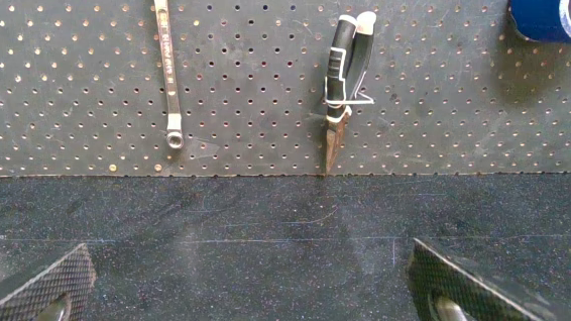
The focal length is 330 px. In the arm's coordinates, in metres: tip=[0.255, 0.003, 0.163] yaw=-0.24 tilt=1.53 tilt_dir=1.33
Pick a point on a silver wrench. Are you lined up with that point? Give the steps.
Silver wrench: at (167, 59)
Where the gripper would land if lowered straight down: below the picture
Offset right in the picture ≈ -0.085 m
Offset up in the picture ≈ 0.240 m
Picture right, in the arm's axes = (cos(yaw), sin(yaw)) = (cos(-0.24), sin(-0.24)) = (0.971, -0.238)
Picture up, in the arm's axes = (-sin(yaw), cos(yaw)) = (0.238, 0.971)
Move = offset right * picture right + offset up * picture up = -0.085 * (0.971, -0.238) + 0.240 * (0.238, 0.971) = (-0.025, 0.253) m
New position = tip + move = (0.255, 0.003) + (-0.025, 0.253) = (0.230, 0.256) m
Distance to move = sqrt((-0.025)^2 + 0.253^2) = 0.254 m
Lined up (within 0.02 m)? 0.254 >= 0.02, so no
